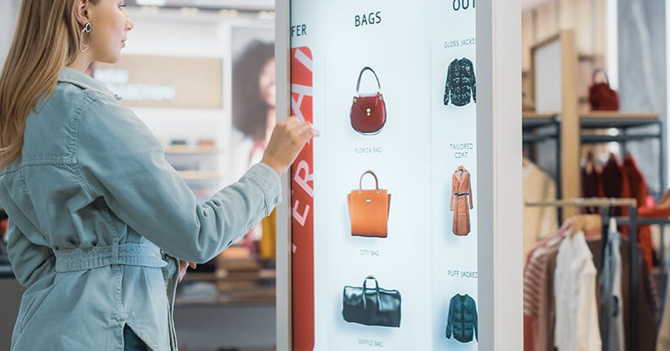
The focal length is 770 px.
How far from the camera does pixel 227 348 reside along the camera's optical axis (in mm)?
6834

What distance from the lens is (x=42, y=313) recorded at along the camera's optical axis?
1395mm

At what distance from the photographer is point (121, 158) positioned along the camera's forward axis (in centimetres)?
136

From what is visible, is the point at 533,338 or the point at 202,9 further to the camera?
the point at 202,9

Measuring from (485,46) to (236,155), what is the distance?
232 inches

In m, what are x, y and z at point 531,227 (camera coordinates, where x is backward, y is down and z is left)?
(-4.88, 0.33, -1.25)

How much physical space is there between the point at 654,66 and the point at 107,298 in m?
7.02

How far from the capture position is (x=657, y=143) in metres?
7.11

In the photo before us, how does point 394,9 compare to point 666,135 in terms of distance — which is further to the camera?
point 666,135

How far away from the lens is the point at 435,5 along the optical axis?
65.9 inches

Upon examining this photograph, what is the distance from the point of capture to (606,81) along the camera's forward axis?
16.1 ft

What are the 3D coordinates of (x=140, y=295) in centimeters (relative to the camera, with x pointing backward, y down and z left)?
(-144, 22, 35)

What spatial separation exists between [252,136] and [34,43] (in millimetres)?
5880

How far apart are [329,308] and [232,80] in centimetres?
561

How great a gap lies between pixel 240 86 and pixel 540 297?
14.1ft

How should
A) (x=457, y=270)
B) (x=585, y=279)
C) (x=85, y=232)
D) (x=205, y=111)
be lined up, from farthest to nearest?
(x=205, y=111) → (x=585, y=279) → (x=457, y=270) → (x=85, y=232)

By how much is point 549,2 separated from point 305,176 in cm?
681

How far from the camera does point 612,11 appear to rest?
23.9 feet

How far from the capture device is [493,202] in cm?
151

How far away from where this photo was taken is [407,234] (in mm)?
1749

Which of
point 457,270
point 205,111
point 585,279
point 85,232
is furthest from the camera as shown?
point 205,111

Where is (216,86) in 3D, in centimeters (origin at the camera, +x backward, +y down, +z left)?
(-731, -83, 110)

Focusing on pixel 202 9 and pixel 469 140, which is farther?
pixel 202 9
